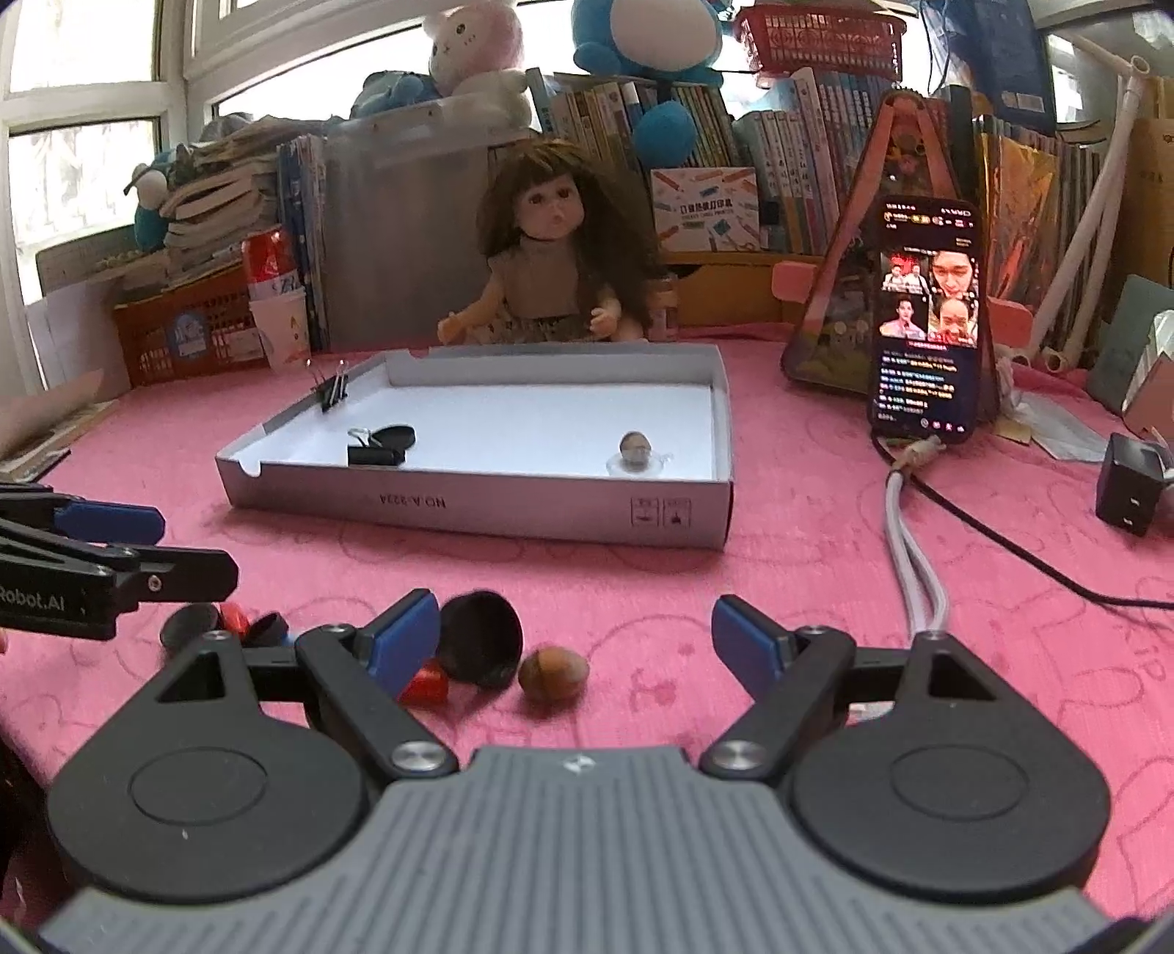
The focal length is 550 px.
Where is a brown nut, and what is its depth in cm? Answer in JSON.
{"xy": [555, 672], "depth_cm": 16.8}
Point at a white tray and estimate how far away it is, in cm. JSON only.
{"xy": [514, 511], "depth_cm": 25.4}
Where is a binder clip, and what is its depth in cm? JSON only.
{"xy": [375, 448], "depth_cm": 32.5}
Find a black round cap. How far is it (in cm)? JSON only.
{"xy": [481, 639], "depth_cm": 17.5}
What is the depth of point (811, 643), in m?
0.09
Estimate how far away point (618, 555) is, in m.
0.25
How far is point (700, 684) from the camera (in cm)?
17.7
